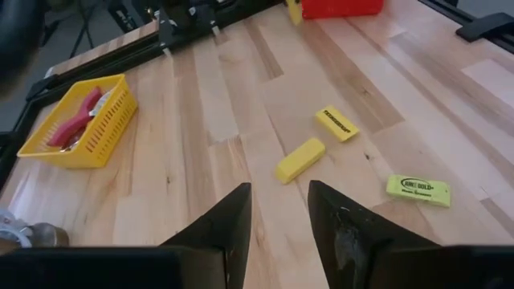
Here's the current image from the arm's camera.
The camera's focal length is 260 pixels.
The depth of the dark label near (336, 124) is 29.2 centimetres.
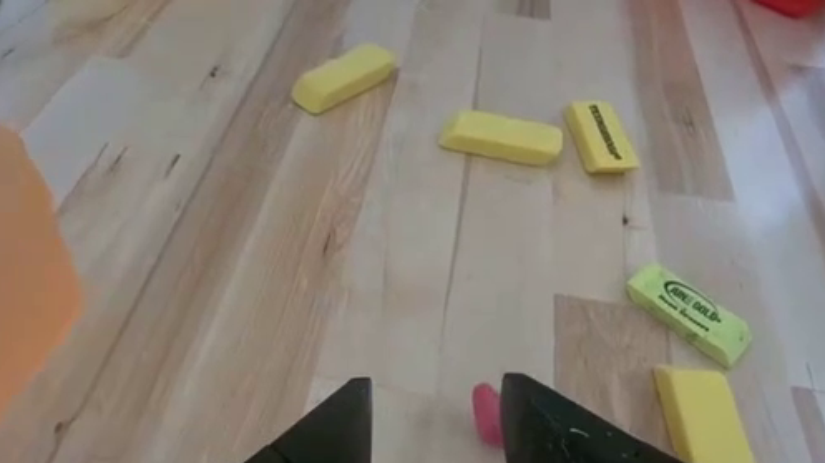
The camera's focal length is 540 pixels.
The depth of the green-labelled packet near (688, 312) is 21.2 centimetres.
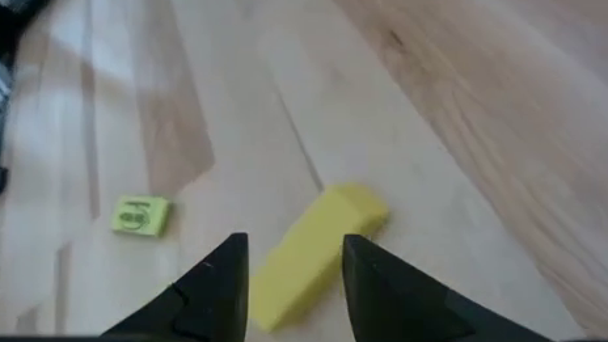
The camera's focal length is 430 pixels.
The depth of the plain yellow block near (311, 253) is 14.3 centimetres.
